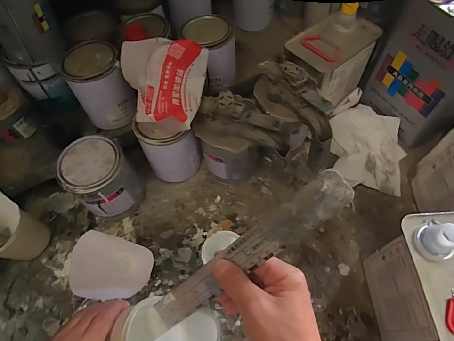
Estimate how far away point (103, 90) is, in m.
0.550
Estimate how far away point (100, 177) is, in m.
0.501
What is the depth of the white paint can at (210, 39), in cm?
62.1
